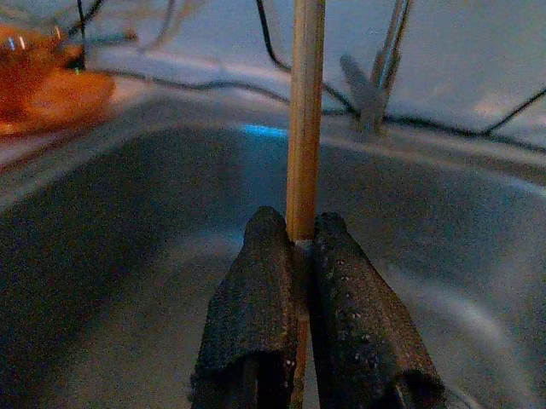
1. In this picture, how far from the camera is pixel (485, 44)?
38.3 cm
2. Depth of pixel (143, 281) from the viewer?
36.7 cm
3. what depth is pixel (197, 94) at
44.3 cm
